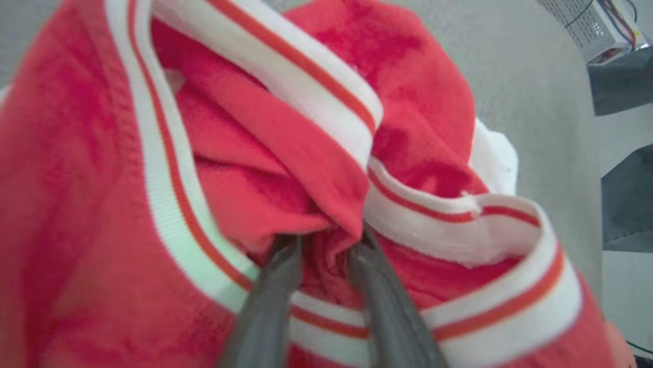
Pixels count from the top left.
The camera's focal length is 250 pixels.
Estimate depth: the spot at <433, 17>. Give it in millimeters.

179 millimeters

